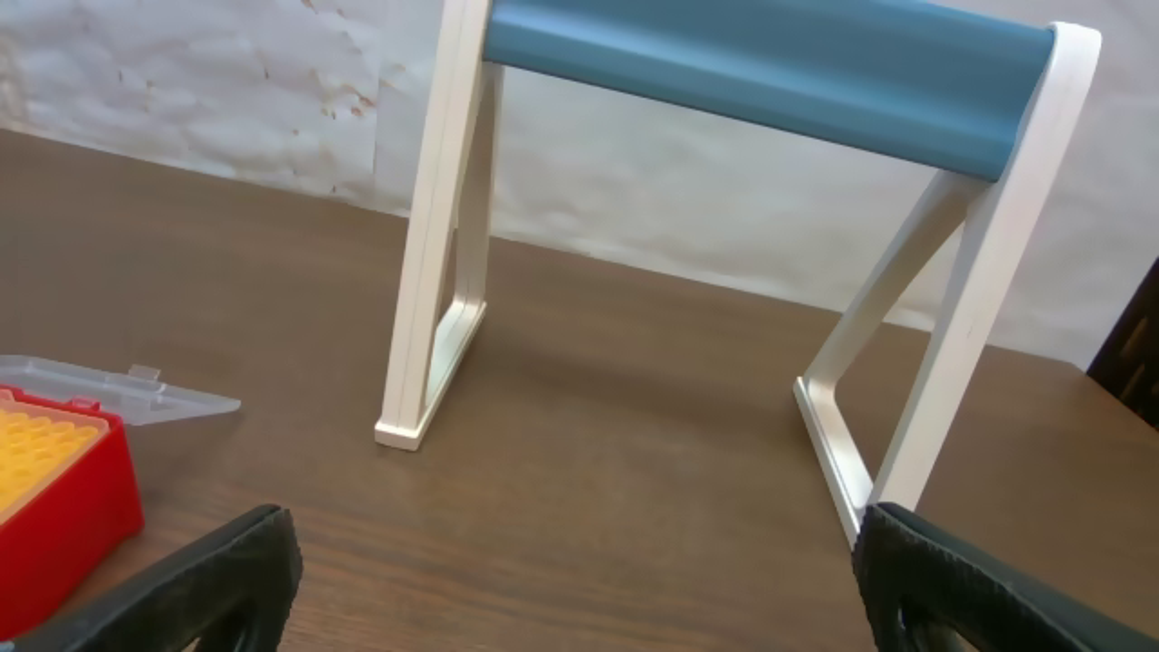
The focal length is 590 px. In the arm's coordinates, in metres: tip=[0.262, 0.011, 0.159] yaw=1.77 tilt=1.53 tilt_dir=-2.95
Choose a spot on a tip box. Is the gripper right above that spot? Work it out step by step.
Tip box: pixel (53, 480)
Where the gripper would land: below the picture
Offset right in the picture ≈ -0.169 m
Offset up in the picture ≈ 0.080 m
Picture right, in the arm's axes = (cos(yaw), sin(yaw)) = (cos(1.77), sin(1.77)) = (-0.198, 0.980)
Picture up, in the arm's axes = (-sin(yaw), cos(yaw)) = (-0.980, -0.198)
Move = offset right × picture right + offset up × picture up = -0.169 × (-0.198, 0.980) + 0.080 × (-0.980, -0.198) = (-0.045, -0.181) m
Target = tip + move = (0.262, 0.011) + (-0.045, -0.181) = (0.217, -0.170) m
Length of the move = √((-0.045)² + (-0.181)²) = 0.187 m
Lined up (within 0.02 m)? 0.187 ≥ 0.02, so no
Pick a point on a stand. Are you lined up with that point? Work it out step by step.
Stand: pixel (761, 73)
Where the gripper would land: below the picture
Offset right in the picture ≈ 0.073 m
Offset up in the picture ≈ 0.231 m
Picture right, in the arm's axes = (cos(yaw), sin(yaw)) = (cos(1.77), sin(1.77)) = (-0.198, 0.980)
Picture up, in the arm's axes = (-sin(yaw), cos(yaw)) = (-0.980, -0.198)
Move = offset right × picture right + offset up × picture up = 0.073 × (-0.198, 0.980) + 0.231 × (-0.980, -0.198) = (-0.241, 0.026) m
Target = tip + move = (0.262, 0.011) + (-0.241, 0.026) = (0.021, 0.037) m
Length of the move = √((-0.241)² + 0.026²) = 0.242 m
Lined up (within 0.02 m)? 0.242 ≥ 0.02, so no
